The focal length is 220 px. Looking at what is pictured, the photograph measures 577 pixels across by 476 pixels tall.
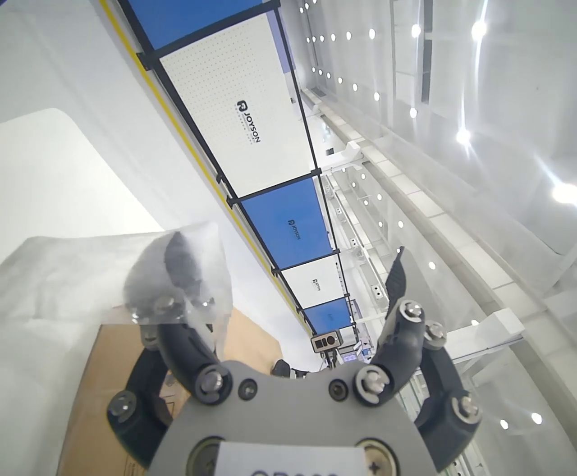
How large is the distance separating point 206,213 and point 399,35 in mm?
7507

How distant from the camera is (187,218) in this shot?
1702 mm

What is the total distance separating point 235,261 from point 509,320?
21.549 feet

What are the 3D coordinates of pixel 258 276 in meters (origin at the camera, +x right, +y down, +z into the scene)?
(-0.480, 0.515, 2.936)

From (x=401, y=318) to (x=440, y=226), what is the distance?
7.810 m

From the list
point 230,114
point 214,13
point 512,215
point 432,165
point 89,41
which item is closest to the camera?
point 89,41

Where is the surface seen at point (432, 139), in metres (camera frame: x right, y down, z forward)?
(4.097, -2.956, 6.269)

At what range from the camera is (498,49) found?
3741 mm

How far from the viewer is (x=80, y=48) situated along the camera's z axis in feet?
3.484

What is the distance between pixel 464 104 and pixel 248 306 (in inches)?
261.49

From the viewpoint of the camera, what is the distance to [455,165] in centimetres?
588.4

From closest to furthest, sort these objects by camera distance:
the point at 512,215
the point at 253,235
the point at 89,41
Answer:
the point at 89,41 → the point at 253,235 → the point at 512,215

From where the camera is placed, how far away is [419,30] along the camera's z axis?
4957 millimetres

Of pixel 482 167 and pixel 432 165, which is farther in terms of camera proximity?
pixel 432 165

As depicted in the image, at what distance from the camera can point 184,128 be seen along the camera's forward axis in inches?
80.19

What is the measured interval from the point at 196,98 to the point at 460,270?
24.790 ft

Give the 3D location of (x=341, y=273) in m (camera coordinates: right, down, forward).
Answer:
(0.838, 0.638, 3.877)

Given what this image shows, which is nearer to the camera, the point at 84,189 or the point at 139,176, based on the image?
the point at 84,189

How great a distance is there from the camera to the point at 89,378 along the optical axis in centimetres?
24.1

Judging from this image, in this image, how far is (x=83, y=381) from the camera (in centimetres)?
24.1

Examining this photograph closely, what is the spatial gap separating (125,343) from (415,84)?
801.9cm

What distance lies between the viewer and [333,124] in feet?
26.980

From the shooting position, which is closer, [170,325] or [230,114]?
[170,325]
